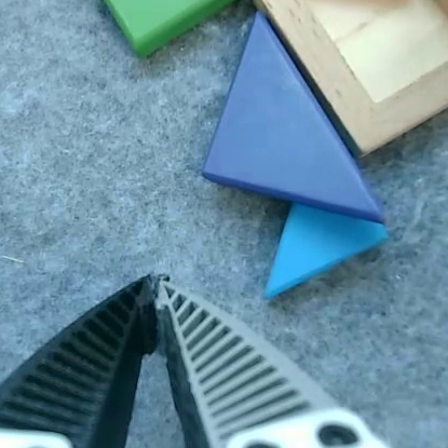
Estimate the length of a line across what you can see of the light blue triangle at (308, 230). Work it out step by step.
Real size ≈ 1.8 cm
Edges: (295, 204), (327, 268)
Apparent size = √((327 − 295)² + (268 − 204)²) = 72 px
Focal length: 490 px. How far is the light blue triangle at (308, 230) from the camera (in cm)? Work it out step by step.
Depth = focal length × real size / apparent size = 490 × 1.8 / 72 = 12.2 cm
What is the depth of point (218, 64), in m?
0.139
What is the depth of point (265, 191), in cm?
12.1
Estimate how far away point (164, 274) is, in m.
0.136
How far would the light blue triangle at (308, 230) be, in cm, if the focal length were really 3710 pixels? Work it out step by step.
Depth = focal length × real size / apparent size = 3710 × 1.8 / 72 = 92.8 cm
